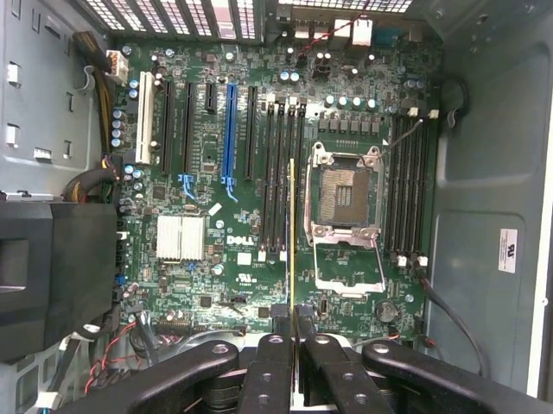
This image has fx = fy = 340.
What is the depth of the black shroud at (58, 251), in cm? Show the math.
Physical span ≈ 9.9 cm
Edges: (58, 202), (58, 341)
Span in pixels = 341 - 202 = 139 px
Distance = focal length · physical span / span in pixels = 340 · 9.9 / 139 = 24.2 cm
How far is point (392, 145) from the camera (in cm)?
33.5
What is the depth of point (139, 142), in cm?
32.1
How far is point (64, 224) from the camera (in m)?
0.23
